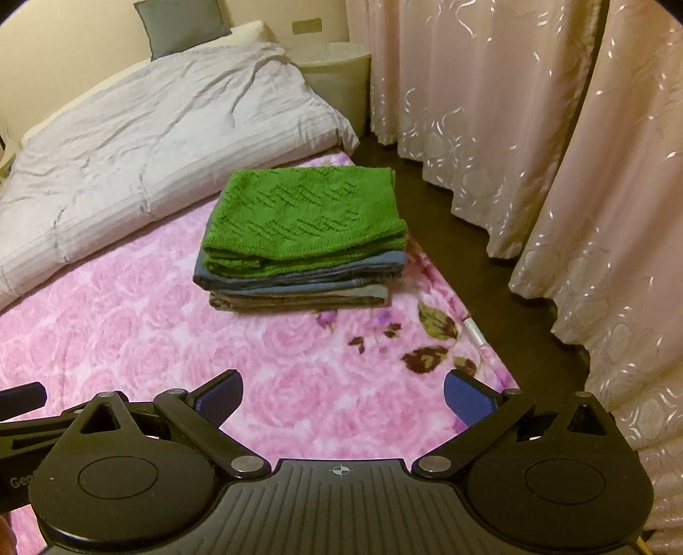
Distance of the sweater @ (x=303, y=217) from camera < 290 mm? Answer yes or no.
no
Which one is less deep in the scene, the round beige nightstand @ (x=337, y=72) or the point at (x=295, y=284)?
The point at (x=295, y=284) is nearer the lens.
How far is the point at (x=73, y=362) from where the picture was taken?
The depth is 517 mm.
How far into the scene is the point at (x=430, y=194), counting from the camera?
It's about 1358 mm away.
